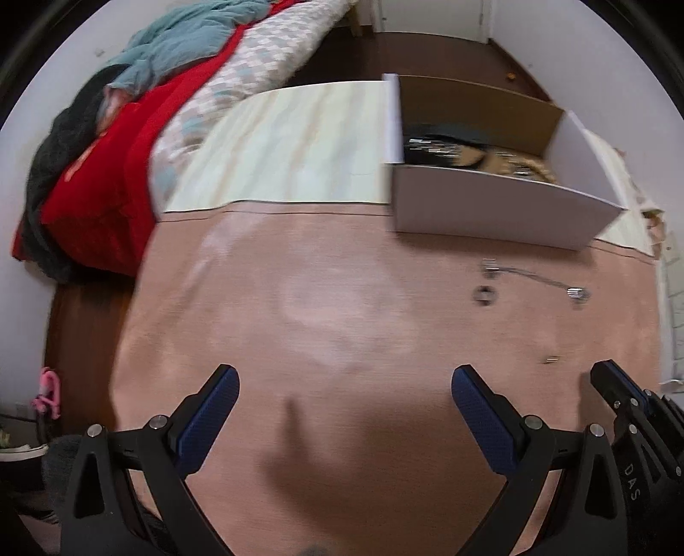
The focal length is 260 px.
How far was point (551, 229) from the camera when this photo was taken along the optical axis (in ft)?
0.467

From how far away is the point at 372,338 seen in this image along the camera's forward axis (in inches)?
6.47

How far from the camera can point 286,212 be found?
0.206 meters

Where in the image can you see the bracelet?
(532, 278)

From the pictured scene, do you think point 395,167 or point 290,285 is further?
point 290,285

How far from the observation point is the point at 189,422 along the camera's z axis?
2.58 inches

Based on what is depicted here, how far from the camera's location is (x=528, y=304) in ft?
0.508

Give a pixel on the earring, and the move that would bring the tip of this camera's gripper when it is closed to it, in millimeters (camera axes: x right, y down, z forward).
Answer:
(550, 359), offset (148, 15, 9)

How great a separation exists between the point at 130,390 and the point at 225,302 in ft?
0.457

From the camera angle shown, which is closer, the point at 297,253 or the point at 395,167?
the point at 395,167

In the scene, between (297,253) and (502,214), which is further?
(297,253)

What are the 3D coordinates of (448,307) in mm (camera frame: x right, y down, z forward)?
(69, 11, 164)

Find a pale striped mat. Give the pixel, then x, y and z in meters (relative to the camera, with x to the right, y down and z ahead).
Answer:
(299, 141), at (-0.045, -0.152, 0.235)

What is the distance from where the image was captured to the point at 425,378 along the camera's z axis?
15.1cm

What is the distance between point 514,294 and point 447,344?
6.3 centimetres

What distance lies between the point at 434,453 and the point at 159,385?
21.7 cm

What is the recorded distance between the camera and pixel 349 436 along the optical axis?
146 millimetres

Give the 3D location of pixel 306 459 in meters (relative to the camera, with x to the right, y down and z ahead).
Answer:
(-0.024, 0.110, 0.143)

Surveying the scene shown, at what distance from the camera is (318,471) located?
5.49 inches

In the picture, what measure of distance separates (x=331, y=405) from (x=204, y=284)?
0.139m

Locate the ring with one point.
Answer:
(485, 295)
